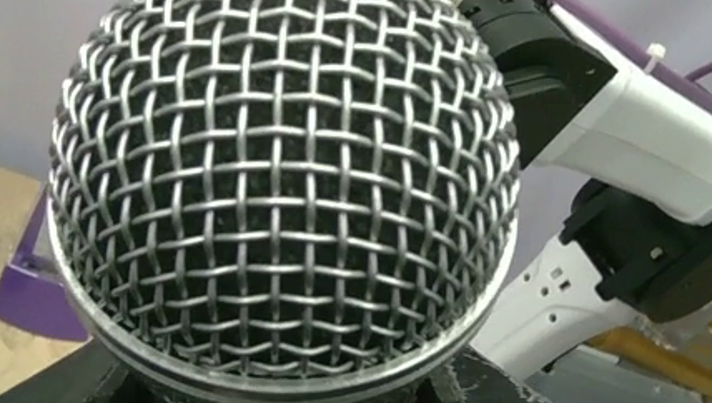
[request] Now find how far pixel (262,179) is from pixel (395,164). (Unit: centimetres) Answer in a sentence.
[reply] The distance from pixel (395,164) to pixel (262,179) is 1.3 cm.
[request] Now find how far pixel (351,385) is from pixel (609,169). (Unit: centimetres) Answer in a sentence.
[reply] The distance from pixel (609,169) to pixel (351,385) is 30.9 cm.
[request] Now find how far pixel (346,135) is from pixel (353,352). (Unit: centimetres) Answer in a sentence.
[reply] The distance from pixel (353,352) to pixel (346,135) is 2.3 cm.
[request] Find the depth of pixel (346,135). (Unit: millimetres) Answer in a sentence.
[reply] Pixel (346,135) is at a depth of 70 mm.
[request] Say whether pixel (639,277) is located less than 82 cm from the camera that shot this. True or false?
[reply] True.
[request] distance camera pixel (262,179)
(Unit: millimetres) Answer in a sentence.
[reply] Seen from the camera, pixel (262,179) lies at a depth of 69 mm.
